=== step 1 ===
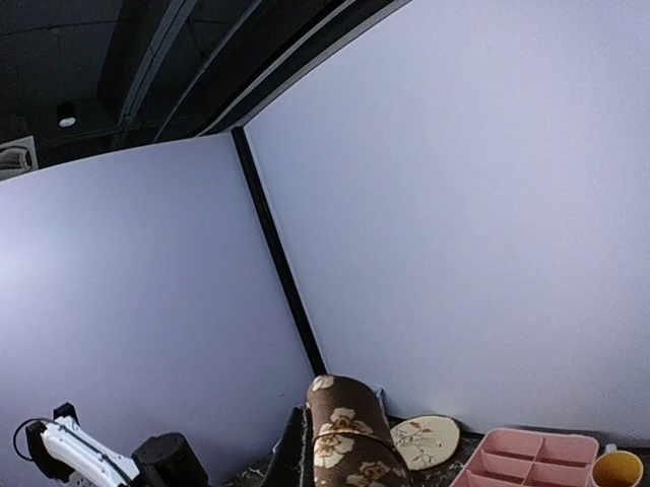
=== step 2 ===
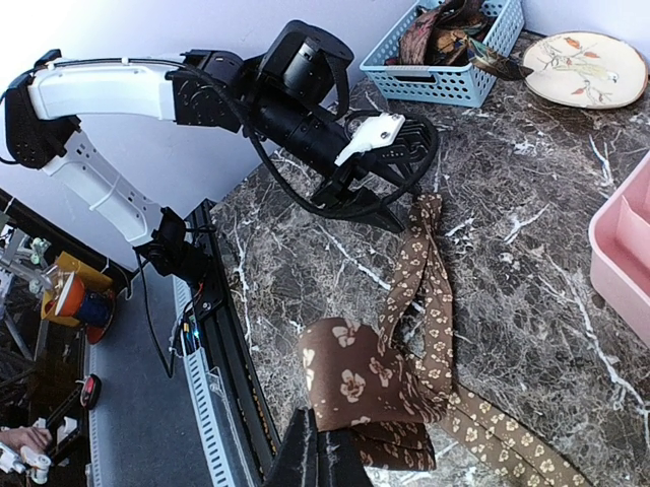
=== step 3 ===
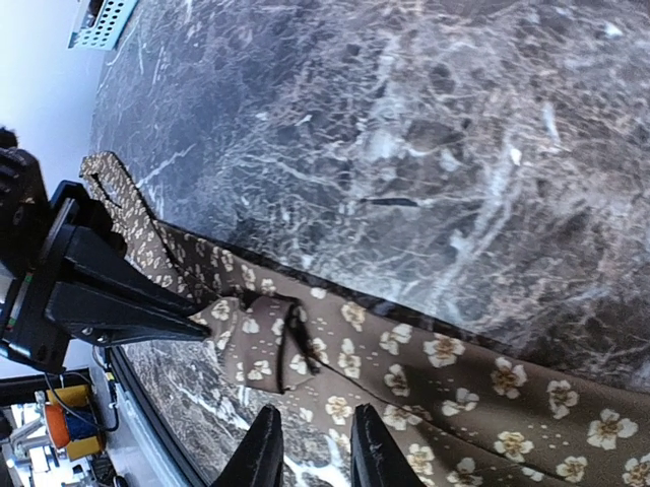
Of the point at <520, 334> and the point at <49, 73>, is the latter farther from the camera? Yes
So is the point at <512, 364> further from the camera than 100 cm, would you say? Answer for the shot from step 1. No
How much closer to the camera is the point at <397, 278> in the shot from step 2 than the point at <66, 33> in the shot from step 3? 10.2 cm
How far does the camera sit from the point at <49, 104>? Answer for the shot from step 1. 262.5 cm
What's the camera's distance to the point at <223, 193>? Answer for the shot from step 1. 97.7 cm
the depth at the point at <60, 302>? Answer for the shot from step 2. 65.4 cm
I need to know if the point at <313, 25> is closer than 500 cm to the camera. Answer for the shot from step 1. Yes
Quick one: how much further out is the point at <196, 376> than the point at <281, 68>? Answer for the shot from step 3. 7.0 cm
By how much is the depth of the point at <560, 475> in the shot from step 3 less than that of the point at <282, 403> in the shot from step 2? 33.0 cm
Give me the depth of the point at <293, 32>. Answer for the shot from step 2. 26.3 cm
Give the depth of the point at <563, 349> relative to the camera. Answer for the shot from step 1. 51.0 cm
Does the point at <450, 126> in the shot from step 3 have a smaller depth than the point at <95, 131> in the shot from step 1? Yes
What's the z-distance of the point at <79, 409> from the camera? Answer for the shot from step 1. 62.9 cm
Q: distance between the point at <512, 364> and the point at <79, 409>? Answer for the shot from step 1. 97.0 cm
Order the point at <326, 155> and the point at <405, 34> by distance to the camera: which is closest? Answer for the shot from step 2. The point at <326, 155>
